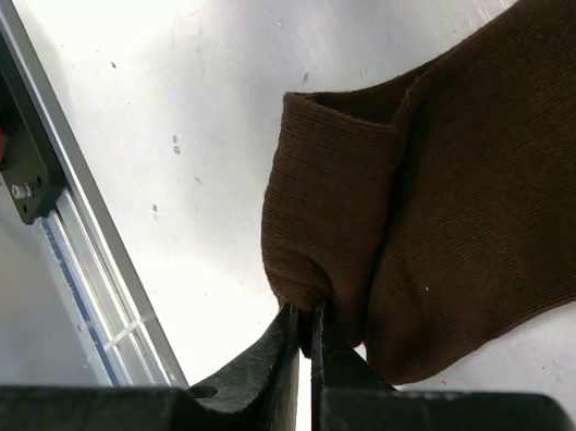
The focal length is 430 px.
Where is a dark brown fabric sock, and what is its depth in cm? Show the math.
Location: (452, 200)
Edge pixels: (433, 60), (536, 313)
Size in pixels = sqrt((536 - 433)^2 + (313 - 60)^2) = 273 px
Real size ≈ 7.5 cm
Distance = focal length * real size / size in pixels = 430 * 7.5 / 273 = 11.8 cm
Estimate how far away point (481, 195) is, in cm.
11.7
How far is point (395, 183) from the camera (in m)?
0.129
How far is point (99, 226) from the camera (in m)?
0.270
